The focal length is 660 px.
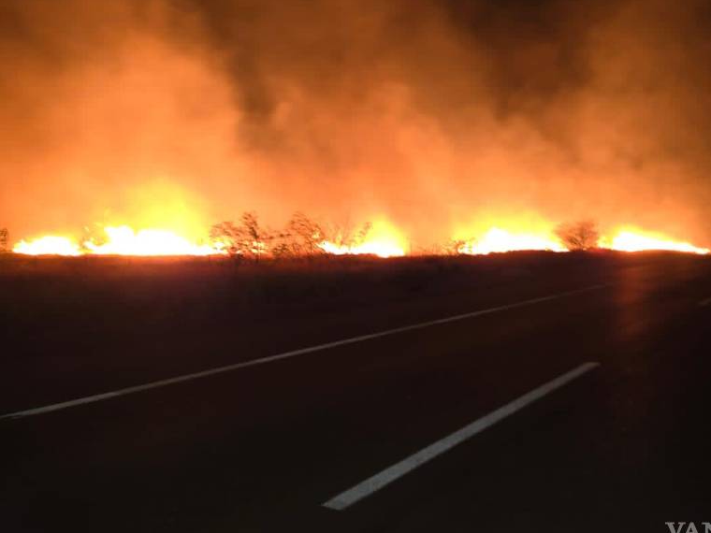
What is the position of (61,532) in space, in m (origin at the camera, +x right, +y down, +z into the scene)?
(-1.47, 1.33, 3.33)

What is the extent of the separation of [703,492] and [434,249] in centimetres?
2498

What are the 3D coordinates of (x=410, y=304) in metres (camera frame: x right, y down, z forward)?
(1.13, 0.78, 13.51)

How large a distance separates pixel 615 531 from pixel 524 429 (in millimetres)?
1678

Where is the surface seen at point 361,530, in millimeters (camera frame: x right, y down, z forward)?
(31, 1336, 3315)

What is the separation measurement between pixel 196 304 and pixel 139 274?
318cm

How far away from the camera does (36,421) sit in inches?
206

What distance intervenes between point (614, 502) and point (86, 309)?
9515mm

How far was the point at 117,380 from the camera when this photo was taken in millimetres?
6654

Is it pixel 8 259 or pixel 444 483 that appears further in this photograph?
pixel 8 259

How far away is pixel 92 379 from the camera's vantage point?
22.0 feet

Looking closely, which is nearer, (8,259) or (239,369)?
(239,369)

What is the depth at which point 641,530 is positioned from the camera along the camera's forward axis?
3.34 metres

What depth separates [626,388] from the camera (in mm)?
6303

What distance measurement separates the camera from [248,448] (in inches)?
179

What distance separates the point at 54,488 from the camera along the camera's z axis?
3.90 metres

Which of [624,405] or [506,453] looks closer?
[506,453]

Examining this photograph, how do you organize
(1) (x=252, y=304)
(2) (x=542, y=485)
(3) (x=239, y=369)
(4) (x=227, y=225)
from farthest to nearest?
(4) (x=227, y=225) > (1) (x=252, y=304) > (3) (x=239, y=369) > (2) (x=542, y=485)

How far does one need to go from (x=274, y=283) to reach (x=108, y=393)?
29.2 ft

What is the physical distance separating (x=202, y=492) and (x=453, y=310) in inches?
352

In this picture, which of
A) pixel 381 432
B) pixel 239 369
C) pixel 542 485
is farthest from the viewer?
pixel 239 369

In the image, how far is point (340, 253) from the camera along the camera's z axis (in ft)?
73.7

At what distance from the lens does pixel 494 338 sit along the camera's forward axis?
9155mm
